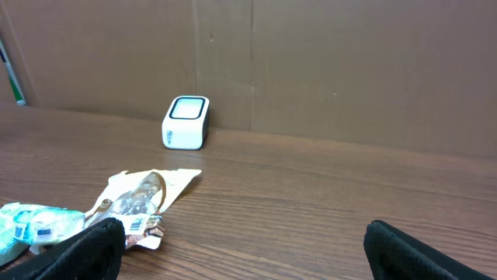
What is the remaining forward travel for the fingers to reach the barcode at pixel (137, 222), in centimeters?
roughly 16.2 cm
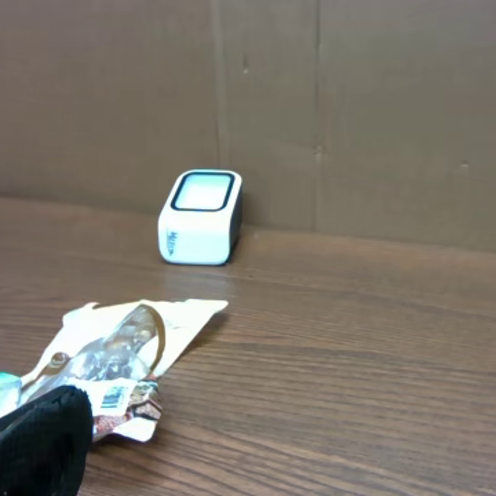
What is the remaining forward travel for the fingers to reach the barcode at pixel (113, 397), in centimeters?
roughly 16.0 cm
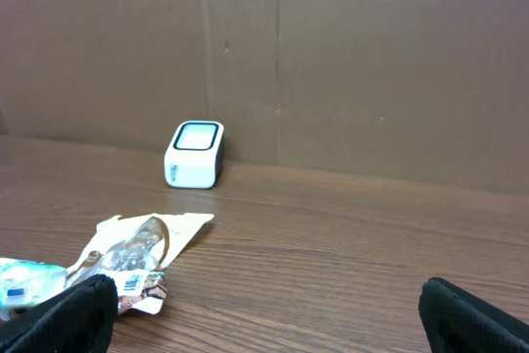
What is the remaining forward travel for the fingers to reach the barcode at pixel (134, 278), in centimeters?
roughly 16.5 cm
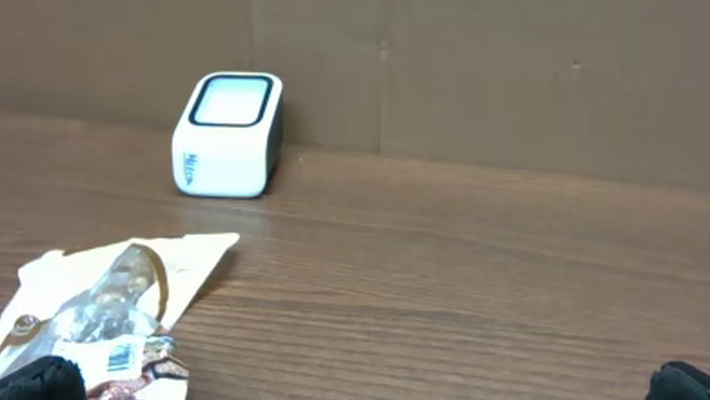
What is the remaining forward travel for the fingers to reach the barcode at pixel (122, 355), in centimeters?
roughly 17.1 cm
